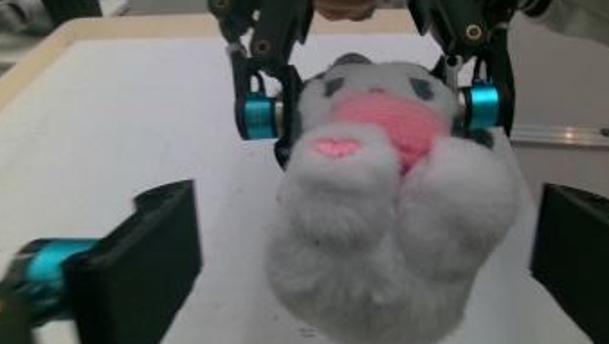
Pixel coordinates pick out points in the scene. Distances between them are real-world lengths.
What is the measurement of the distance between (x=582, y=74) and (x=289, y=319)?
1.619 m

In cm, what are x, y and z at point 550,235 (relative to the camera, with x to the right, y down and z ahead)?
(5.6, 1.4, 8.6)

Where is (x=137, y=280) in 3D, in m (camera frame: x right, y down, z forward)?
(-0.030, 0.020, 0.073)

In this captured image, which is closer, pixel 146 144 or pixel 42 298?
pixel 42 298

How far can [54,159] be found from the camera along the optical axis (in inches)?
14.36

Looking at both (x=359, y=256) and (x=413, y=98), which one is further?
(x=413, y=98)

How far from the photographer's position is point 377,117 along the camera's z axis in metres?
0.084

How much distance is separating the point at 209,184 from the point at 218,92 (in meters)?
0.134

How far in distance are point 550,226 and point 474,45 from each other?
0.228 ft

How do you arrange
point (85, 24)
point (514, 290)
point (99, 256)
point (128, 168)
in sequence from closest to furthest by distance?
1. point (99, 256)
2. point (514, 290)
3. point (128, 168)
4. point (85, 24)

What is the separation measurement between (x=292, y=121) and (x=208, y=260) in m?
0.170

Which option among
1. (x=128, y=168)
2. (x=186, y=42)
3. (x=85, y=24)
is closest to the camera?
(x=128, y=168)

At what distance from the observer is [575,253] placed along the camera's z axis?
0.077m

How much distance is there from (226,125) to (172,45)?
0.191 meters

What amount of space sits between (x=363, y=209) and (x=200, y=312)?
0.209 metres

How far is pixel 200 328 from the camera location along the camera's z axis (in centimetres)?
23.9

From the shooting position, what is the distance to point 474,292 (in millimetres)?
238

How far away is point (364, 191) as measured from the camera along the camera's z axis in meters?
0.069

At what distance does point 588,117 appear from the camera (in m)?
1.215

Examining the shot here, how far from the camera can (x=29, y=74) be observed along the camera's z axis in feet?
1.708

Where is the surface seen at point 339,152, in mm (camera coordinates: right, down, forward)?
(6, -4, 71)

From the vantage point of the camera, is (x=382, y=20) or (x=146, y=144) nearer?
(x=146, y=144)

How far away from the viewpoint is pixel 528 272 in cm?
24.4
